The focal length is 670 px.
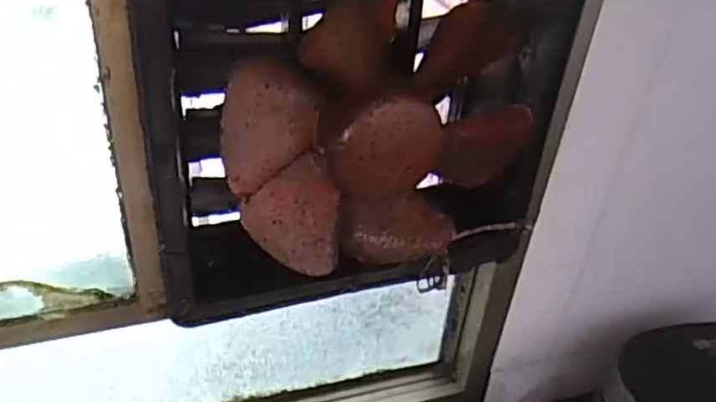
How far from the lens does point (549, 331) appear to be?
0.780 metres

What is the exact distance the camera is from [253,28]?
1.719 feet

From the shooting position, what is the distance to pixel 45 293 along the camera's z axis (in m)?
0.517

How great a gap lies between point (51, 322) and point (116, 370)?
13.5 centimetres

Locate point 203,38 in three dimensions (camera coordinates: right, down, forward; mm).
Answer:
(-120, -124, 507)

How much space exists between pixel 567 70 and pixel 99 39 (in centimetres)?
35.5

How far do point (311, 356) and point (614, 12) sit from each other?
0.442 meters

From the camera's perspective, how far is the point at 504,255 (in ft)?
2.170

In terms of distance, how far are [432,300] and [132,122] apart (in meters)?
0.411

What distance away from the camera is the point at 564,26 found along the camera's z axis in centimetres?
52.5

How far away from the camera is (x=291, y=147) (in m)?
0.481

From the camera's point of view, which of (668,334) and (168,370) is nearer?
(168,370)

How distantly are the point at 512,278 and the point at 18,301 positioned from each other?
0.466 meters

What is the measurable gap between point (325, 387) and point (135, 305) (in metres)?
0.299

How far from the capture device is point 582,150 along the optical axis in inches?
26.36

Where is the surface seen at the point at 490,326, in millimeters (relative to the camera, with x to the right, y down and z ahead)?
(137, 136, 738)

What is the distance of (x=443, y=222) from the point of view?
555mm

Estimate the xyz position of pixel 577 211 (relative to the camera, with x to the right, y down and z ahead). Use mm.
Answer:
(208, 12, 687)

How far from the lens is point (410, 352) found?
0.786 meters
